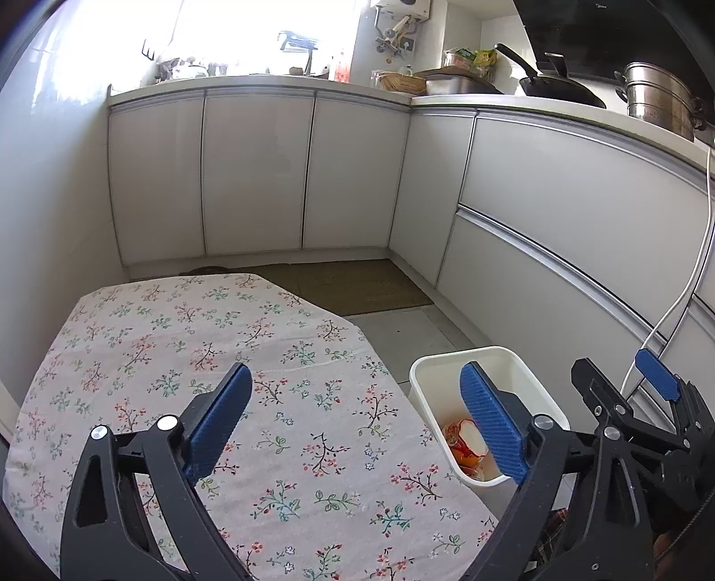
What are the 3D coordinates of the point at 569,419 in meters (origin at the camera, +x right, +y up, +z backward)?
(0.522, -0.311, -0.472)

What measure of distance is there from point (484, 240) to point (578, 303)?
0.343 metres

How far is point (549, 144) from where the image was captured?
470 mm

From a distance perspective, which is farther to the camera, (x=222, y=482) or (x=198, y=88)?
(x=198, y=88)

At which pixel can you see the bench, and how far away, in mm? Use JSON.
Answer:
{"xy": [188, 340], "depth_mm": 360}

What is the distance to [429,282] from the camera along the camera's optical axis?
1.011 m

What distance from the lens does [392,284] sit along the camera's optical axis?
3.764ft

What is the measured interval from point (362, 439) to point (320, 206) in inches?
36.97

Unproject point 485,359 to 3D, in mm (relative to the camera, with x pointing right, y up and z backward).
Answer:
(227, -119, -444)

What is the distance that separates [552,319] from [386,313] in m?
0.561

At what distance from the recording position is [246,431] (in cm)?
26.7

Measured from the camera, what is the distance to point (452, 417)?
49.5 centimetres

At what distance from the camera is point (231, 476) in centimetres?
21.5

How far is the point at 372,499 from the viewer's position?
0.219 metres

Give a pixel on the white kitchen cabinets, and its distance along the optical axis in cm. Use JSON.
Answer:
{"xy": [255, 174], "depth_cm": 89.2}

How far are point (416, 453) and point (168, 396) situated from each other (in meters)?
0.314

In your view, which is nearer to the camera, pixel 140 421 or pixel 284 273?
pixel 140 421

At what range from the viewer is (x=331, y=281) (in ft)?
3.604

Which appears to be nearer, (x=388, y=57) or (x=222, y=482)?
(x=222, y=482)

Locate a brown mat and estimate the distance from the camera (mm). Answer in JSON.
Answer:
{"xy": [353, 286], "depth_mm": 1091}
